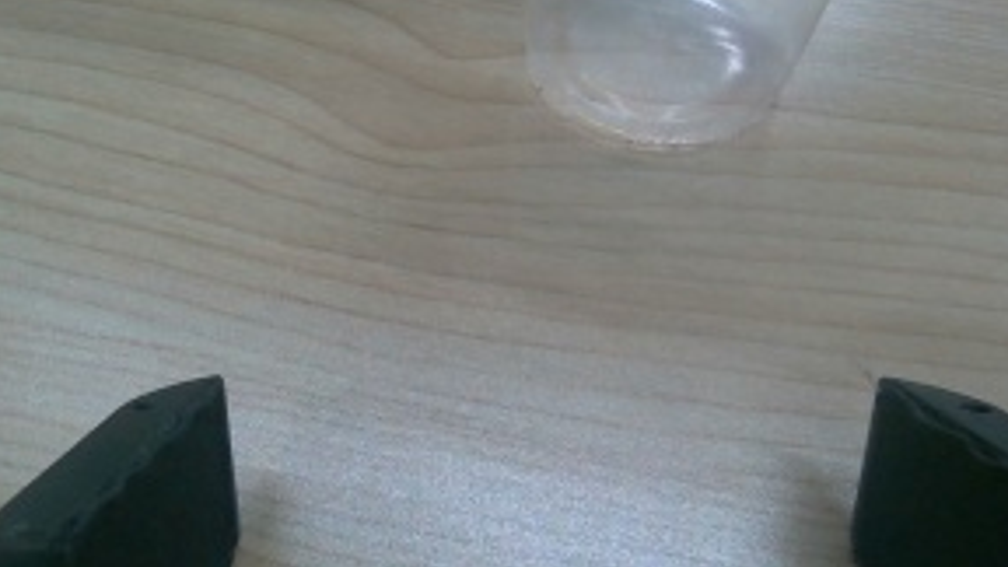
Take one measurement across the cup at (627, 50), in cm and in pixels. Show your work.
True size ≈ 5.0 cm
Edge pixels: (526, 50), (803, 50)
Size in the image = 803 − 526 = 277 px
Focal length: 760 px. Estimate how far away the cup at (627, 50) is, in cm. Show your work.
Depth = focal length × true size ÷ size in the image = 760 × 5.0 ÷ 277 = 13.7 cm
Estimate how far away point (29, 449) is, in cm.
10.8
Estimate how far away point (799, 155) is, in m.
0.134
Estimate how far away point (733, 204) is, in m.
0.128
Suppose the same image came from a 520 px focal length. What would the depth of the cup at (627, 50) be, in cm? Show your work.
Depth = focal length × true size ÷ size in the image = 520 × 5.0 ÷ 277 = 9.4 cm
